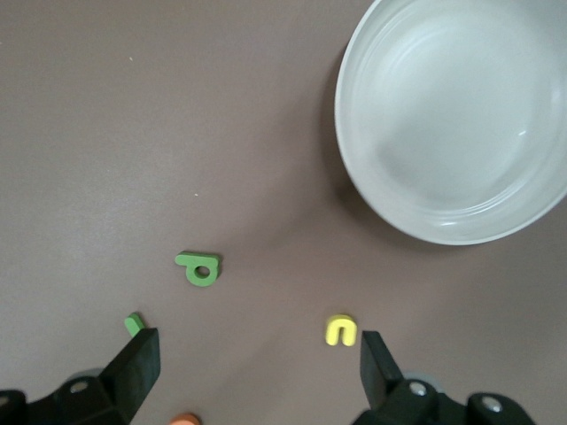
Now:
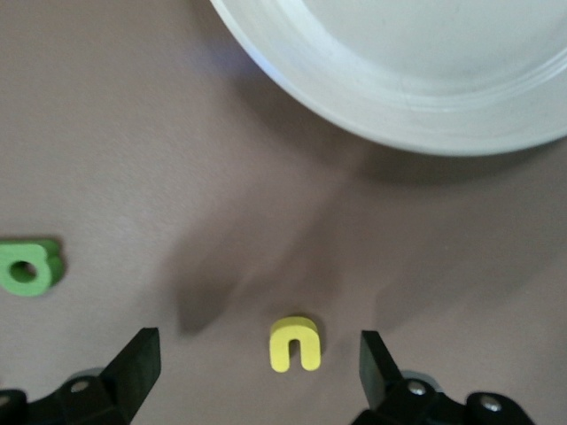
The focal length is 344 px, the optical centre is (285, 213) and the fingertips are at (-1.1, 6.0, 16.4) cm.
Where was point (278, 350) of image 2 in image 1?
[332, 332]
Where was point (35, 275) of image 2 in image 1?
[208, 275]
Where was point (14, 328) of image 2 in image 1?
[194, 304]
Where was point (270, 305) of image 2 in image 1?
[329, 306]
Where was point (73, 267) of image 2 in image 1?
[226, 272]
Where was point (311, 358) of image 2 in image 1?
[349, 338]
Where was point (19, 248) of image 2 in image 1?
[204, 259]
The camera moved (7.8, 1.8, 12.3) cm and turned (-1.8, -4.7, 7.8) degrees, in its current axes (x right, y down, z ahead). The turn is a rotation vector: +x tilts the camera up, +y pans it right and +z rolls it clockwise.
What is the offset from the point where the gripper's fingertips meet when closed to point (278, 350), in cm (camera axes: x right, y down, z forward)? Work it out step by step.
Same point in image 1: (332, 332)
Lens distortion: small
Without the rotation = (332, 332) rotated by (1.8, 4.7, -7.8) degrees = (376, 312)
Parallax in x = 376 − 278 = 98 px
Pixels from centre = 376 − 285 = 91 px
Depth = (focal length × move right − pixels from centre × move ahead) / parallax = (344 × 7.8 − 91 × 12.3) / 98 = (2683.2 − 1119.3) / 98 = 1563.9 / 98 = 16.0 cm
Right of the camera = (x − centre x) × depth / focal length = (278 − 285) × 16.0 / 344 = -0.3 cm
Down from the camera = (y − centre y) × depth / focal length = (350 − 213) × 16.0 / 344 = 6.4 cm
Offset = (right, down, depth) − fingertips = (-0.3, 6.4, 16.0) − (-1.1, 6.0, 16.4) = (0.8, 0.4, -0.4) cm
If I closed now, would that point be between the fingertips? yes
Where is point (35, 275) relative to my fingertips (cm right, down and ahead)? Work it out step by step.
Same point in image 1: (208, 275)
Lens distortion: small
Without the rotation = (208, 275) rotated by (1.8, 4.7, -7.8) degrees = (246, 271)
Parallax in x = 246 − 35 = 211 px
Pixels from centre = 246 − 285 = -39 px
Depth = (focal length × move right − pixels from centre × move ahead) / parallax = (344 × 7.8 − (-39) × 12.3) / 211 = (2683.2 − (-479.7)) / 211 = 3162.9 / 211 = 15.0 cm
Right of the camera = (x − centre x) × depth / focal length = (35 − 285) × 15.0 / 344 = -10.9 cm
Down from the camera = (y − centre y) × depth / focal length = (275 − 213) × 15.0 / 344 = 2.7 cm
Offset = (right, down, depth) − fingertips = (-10.9, 2.7, 15.0) − (-1.1, 6.0, 16.4) = (-9.8, -3.3, -1.4) cm
If I closed now, would that point be between the fingertips? no
